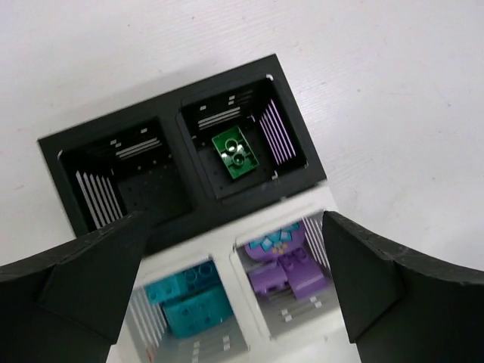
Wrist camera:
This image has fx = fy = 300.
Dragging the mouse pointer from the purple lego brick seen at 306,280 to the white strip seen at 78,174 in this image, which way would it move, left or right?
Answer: left
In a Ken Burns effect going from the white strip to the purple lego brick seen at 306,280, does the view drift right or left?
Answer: right
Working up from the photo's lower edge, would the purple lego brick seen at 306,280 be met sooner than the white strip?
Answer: yes
